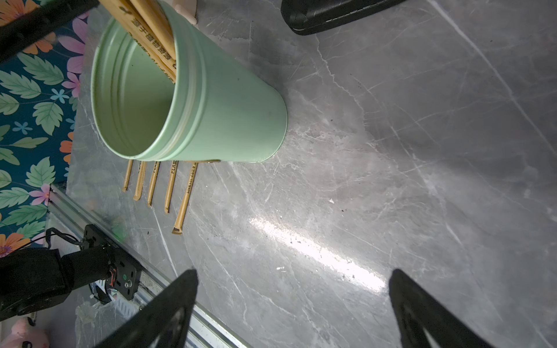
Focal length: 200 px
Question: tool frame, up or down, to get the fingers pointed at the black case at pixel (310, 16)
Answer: Up.

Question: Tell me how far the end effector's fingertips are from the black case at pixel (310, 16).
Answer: 0.241 m.

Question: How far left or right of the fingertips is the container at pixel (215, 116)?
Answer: 0.053 m left.

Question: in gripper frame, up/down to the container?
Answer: 0.056 m up.

